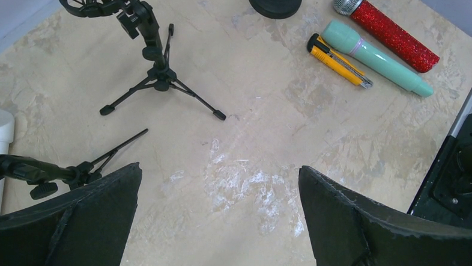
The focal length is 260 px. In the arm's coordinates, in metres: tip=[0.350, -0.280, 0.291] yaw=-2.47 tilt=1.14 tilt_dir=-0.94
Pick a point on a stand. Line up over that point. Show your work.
Stand: at (142, 21)
Going straight down, the gripper lands at: (212, 193)
Error right in the image ≈ -0.078 m
Error up in the image ≈ 0.160 m
Image right, in the arm's axes = (cos(yaw), sin(yaw)) = (cos(-2.47), sin(-2.47)) = (-0.783, -0.622)
Image up, in the arm's axes = (-sin(yaw), cos(yaw)) = (0.622, -0.783)
Move = error right · image right + error up · image up = -0.078 · (-0.783, -0.622) + 0.160 · (0.622, -0.783) = (0.161, -0.077) m
New position = tip + move = (0.350, -0.280) + (0.161, -0.077) = (0.511, -0.357) m
Length of the move = √(0.161² + (-0.077)²) = 0.178 m
Lined up to begin with (within 0.02 m)? 0.178 ≥ 0.02, so no
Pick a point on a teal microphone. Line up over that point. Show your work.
Teal microphone: at (340, 36)
Going straight down, the gripper lands at: (212, 193)
Error right in the image ≈ 0.226 m
Error up in the image ≈ 0.275 m
Image right, in the arm's axes = (cos(yaw), sin(yaw)) = (cos(-2.47), sin(-2.47)) = (-0.783, -0.622)
Image up, in the arm's axes = (-sin(yaw), cos(yaw)) = (0.622, -0.783)
Move = error right · image right + error up · image up = 0.226 · (-0.783, -0.622) + 0.275 · (0.622, -0.783) = (-0.006, -0.356) m
New position = tip + move = (0.350, -0.280) + (-0.006, -0.356) = (0.344, -0.636) m
Length of the move = √((-0.006)² + (-0.356)²) = 0.356 m
Lined up to begin with (within 0.02 m)? 0.356 ≥ 0.02, so no
